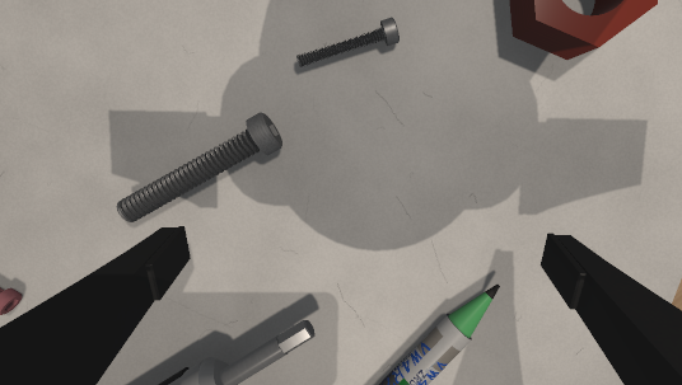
the bolt seen at 354,42 or the surface at 158,360 nearer to camera
(1) the bolt seen at 354,42 (2) the surface at 158,360
Answer: 1
Guess how far the surface at 129,4 is from the lens.
(1) 0.07 m (2) 0.12 m
Answer: 2
The surface at 224,228 from the bolt seen at 354,42, distance?
(1) 0.23 m (2) 0.07 m (3) 0.13 m (4) 0.04 m
Answer: 2
